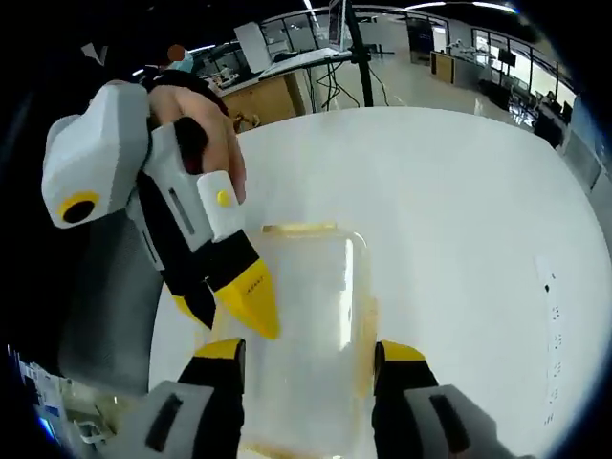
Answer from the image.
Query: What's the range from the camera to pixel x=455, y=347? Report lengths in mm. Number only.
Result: 139
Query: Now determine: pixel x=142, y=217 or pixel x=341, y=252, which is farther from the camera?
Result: pixel x=341, y=252
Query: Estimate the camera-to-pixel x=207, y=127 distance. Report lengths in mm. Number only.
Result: 83
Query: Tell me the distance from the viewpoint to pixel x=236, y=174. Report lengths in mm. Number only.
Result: 118
